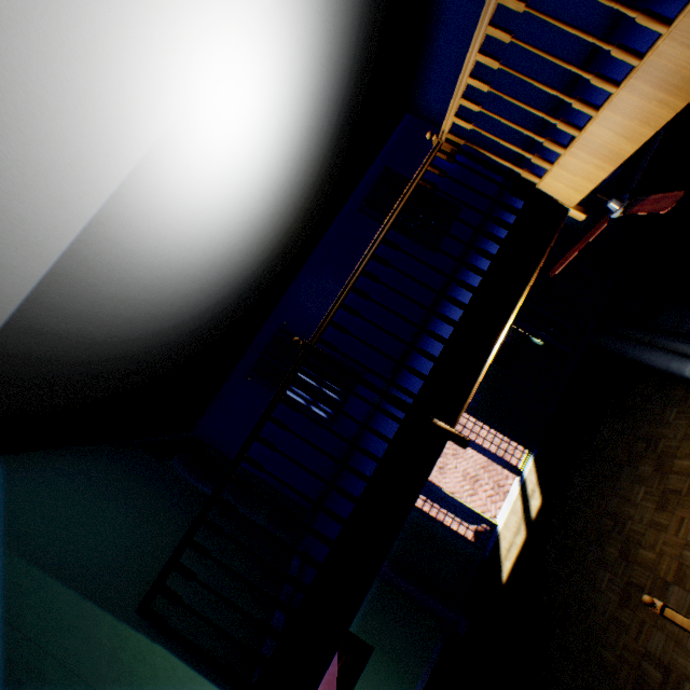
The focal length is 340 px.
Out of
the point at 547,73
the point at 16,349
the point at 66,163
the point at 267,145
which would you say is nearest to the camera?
the point at 66,163

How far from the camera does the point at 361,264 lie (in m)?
3.20

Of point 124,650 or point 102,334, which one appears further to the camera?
point 102,334

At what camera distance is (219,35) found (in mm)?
3064

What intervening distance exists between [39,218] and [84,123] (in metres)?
0.77

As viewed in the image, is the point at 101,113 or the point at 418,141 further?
the point at 418,141

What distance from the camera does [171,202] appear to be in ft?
11.8

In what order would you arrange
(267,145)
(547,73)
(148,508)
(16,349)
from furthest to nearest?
(547,73) → (267,145) → (148,508) → (16,349)

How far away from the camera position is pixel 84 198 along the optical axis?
9.09 ft

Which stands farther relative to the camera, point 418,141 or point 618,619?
point 418,141

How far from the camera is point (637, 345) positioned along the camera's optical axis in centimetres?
487

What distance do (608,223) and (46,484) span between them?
11848mm

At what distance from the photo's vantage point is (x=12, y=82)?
203 centimetres

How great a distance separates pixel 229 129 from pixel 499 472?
9.08 m

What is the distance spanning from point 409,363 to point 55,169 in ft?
17.0

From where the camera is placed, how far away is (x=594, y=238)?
8.38m

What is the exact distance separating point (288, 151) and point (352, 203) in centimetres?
392

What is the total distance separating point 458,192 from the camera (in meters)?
8.88

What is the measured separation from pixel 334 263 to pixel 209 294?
3.88m

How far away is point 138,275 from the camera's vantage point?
3.73 metres

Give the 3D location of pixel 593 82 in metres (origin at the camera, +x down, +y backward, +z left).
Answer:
(-1.81, -2.38, -1.71)

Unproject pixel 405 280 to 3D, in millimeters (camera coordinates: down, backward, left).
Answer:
(-1559, -8383, -1480)

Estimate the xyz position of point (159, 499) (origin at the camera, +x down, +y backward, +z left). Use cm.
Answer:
(193, -430, 232)
